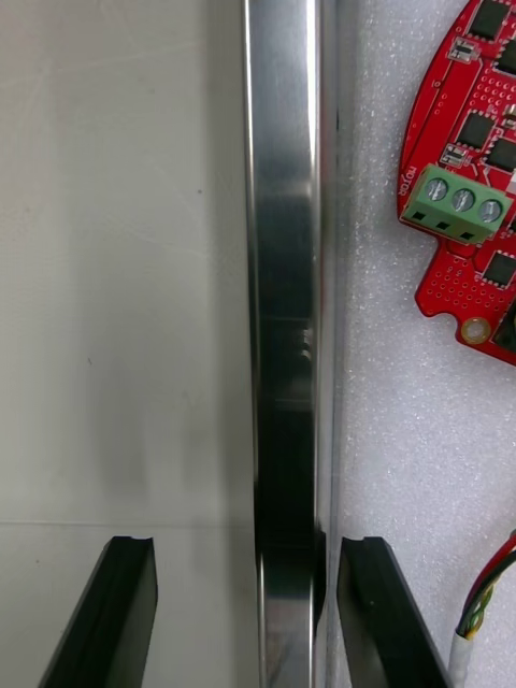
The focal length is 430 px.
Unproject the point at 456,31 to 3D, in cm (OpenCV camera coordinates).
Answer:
(3.9, -5.9, 8.0)

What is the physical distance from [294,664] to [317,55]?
11.1 cm

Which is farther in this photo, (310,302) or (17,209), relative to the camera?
(17,209)

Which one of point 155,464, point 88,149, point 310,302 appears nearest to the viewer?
point 310,302

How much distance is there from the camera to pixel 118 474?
0.380ft

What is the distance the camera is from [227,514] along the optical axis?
4.65 inches

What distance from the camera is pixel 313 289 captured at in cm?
6.9

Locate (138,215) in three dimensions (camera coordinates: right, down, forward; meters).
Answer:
(-0.025, -0.029, 0.097)

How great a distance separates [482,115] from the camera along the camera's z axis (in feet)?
0.266

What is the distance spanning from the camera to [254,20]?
60 mm

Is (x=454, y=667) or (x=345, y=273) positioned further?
(x=454, y=667)

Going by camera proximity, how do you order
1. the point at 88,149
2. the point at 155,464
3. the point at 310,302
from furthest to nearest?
the point at 155,464 > the point at 88,149 > the point at 310,302

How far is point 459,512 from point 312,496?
0.179 ft

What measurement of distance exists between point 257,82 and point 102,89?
0.045 metres

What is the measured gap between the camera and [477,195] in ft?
0.253

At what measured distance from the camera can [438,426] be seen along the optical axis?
102 mm

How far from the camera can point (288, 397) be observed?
0.240 ft

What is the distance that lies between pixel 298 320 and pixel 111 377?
5.9 centimetres

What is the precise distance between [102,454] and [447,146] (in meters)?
0.109

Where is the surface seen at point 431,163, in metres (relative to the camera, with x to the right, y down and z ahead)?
(0.037, -0.036, 0.084)

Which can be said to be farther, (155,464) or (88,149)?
(155,464)

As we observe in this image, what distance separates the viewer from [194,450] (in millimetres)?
113

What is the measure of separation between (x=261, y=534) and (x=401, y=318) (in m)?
0.055
